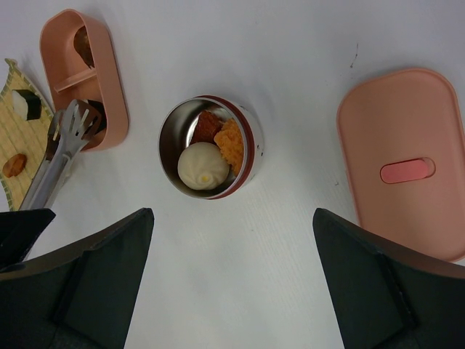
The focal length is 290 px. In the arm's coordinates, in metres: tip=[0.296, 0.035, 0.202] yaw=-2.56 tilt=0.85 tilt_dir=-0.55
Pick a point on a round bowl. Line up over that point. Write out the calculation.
Round bowl: pixel (176, 132)
Spot straight below the gripper: (306, 175)
Error right in the picture ≈ -0.145 m
Error up in the picture ≈ 0.050 m
Picture right, in the arm's axes = (cos(yaw), sin(yaw)) = (cos(-2.56), sin(-2.56)) = (-0.836, -0.549)
Picture up, in the arm's axes = (-sin(yaw), cos(yaw)) = (0.549, -0.836)
Move = error right * picture right + error up * picture up = -0.145 * (-0.836, -0.549) + 0.050 * (0.549, -0.836) = (0.149, 0.038) m
New position = tip + move = (0.296, 0.035) + (0.149, 0.038) = (0.445, 0.073) m
Distance to move = sqrt(0.149^2 + 0.038^2) = 0.154 m
Lined up to begin with (within 0.02 m)? 0.154 >= 0.02, so no
